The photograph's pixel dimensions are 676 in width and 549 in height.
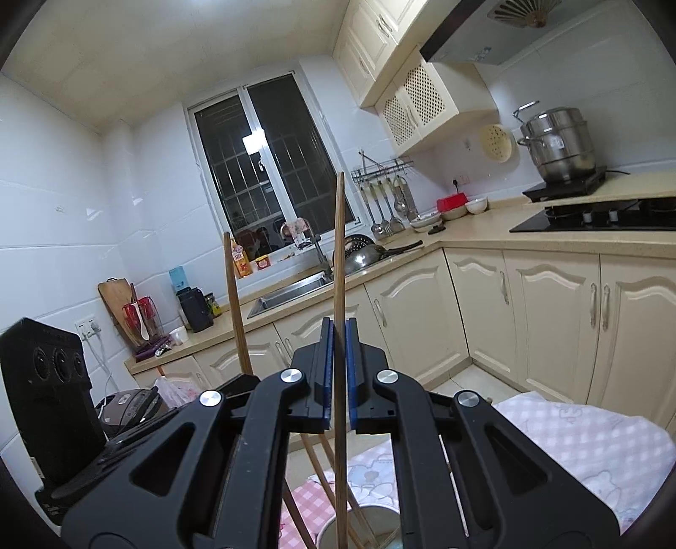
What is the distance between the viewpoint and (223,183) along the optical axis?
1591 millimetres

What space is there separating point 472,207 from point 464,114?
2.072 ft

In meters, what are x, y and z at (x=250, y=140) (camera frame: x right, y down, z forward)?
(-0.626, -0.832, 1.611)

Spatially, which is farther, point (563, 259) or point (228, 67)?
point (228, 67)

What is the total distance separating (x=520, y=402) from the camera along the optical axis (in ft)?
0.89

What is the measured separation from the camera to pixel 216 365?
1.02 meters

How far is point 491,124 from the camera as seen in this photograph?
1.11 metres

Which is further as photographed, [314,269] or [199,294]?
[314,269]

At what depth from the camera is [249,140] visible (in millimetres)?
1610

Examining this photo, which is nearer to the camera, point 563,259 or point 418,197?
point 563,259

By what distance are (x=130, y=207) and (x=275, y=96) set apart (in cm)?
127.3

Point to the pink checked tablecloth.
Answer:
[592,439]

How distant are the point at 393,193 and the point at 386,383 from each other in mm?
1755

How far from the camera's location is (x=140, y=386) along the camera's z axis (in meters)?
0.94

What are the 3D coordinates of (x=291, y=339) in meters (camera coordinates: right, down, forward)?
(-0.209, 0.343, 1.081)

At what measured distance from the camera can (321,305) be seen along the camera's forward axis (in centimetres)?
110.4

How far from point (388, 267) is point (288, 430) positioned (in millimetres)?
1107

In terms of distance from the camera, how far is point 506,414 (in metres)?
0.26
